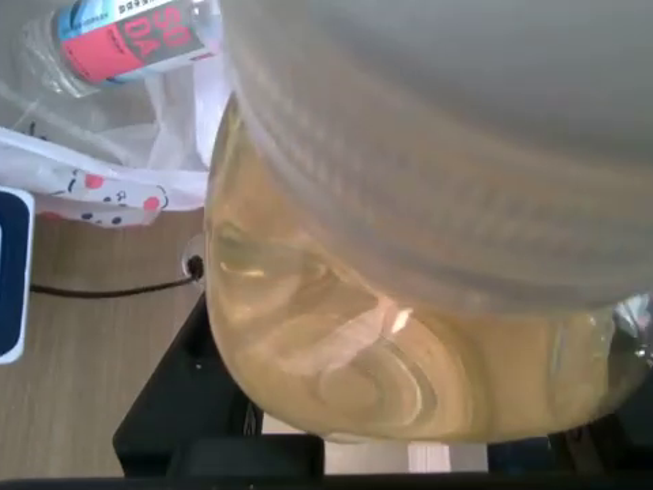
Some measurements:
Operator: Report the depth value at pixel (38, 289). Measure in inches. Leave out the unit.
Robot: 12.7
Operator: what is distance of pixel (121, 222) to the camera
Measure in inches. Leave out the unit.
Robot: 13.7
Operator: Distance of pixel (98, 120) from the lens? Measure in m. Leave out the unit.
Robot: 0.371
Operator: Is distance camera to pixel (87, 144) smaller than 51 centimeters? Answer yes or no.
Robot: yes
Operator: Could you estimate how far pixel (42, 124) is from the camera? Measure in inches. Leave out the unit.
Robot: 13.1
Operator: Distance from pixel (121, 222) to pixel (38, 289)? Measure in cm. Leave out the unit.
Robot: 7.2
